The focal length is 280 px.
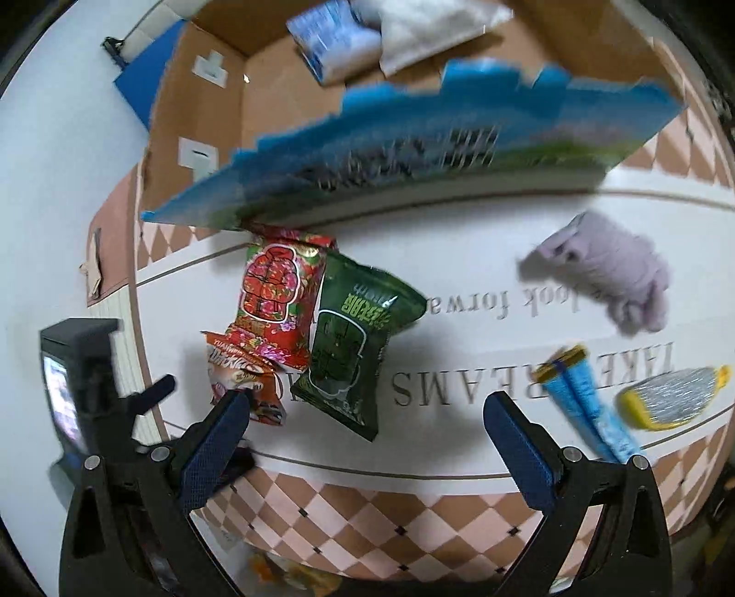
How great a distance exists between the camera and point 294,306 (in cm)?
19.7

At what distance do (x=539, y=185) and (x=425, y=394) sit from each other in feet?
0.58

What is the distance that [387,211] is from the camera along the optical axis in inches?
7.76

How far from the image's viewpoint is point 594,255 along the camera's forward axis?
126 mm

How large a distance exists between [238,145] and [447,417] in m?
0.30

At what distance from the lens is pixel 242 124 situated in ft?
0.73

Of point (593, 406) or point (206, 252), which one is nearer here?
point (593, 406)

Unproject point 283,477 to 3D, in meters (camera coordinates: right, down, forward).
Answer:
(-0.090, 0.186, 0.267)

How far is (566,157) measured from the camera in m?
0.13

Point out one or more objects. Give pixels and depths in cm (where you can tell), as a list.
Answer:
- blue-white pack [335,41]
- cardboard box [201,120]: 17.9 cm
- large blue-and-green bag [413,152]: 13.2 cm
- pale bag [426,32]
- red bag [275,294]: 20.0 cm
- lilac plush [606,271]: 12.8 cm

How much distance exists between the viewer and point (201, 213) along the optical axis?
163 millimetres

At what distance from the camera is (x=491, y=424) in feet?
0.33

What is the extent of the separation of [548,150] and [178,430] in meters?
0.53

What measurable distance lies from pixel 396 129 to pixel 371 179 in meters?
0.06

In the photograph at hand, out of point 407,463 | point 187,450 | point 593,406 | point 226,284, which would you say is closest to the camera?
point 187,450

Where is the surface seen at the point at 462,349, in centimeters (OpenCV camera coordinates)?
(6.9, 2.7, 19.0)

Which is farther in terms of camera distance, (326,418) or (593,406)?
(326,418)

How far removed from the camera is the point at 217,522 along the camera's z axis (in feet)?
1.17
